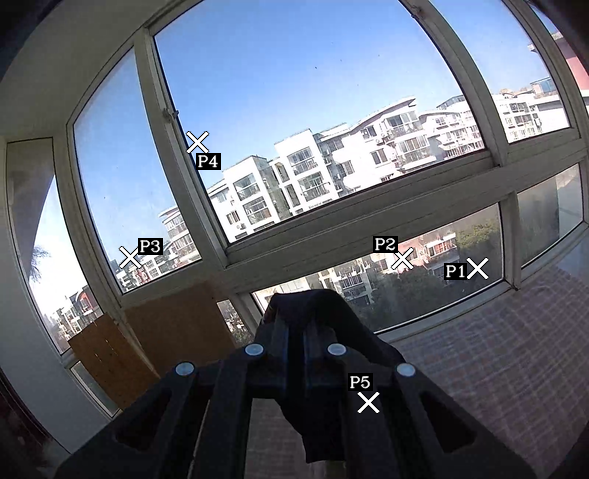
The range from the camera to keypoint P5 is 5 cm.
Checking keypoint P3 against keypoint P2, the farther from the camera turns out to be keypoint P3.
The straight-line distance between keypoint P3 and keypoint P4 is 53 cm.
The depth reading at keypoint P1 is 54 cm.
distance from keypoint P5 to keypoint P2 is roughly 60 cm
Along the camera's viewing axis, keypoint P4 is 61 cm out.
